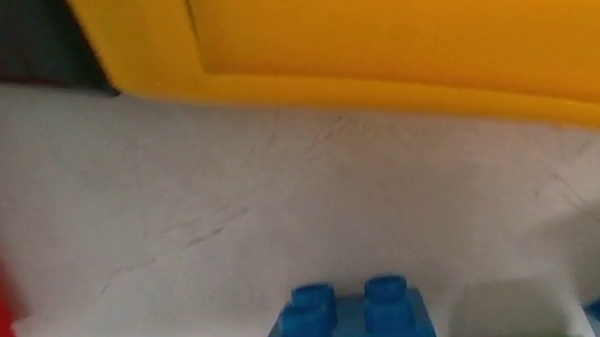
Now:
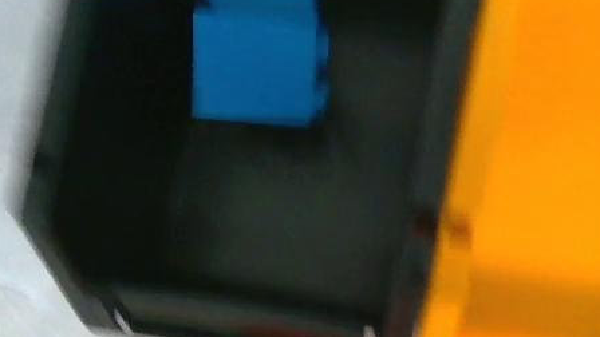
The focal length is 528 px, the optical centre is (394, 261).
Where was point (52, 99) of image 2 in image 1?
out of view
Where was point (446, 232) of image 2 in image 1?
out of view
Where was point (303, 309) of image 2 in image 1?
out of view
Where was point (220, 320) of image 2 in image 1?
out of view
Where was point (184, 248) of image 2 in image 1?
out of view
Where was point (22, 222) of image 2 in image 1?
out of view
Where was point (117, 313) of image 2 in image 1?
out of view
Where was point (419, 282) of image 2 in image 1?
out of view
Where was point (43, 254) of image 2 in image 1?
out of view
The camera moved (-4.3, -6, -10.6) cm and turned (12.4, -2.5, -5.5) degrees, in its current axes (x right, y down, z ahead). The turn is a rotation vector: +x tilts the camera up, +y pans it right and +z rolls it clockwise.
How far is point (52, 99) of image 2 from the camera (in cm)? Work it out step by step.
In image 1: out of view, so can't triangulate
Estimated depth ≈ 14.8 cm
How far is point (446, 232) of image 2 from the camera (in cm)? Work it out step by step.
In image 1: out of view, so can't triangulate
Estimated depth ≈ 14.5 cm
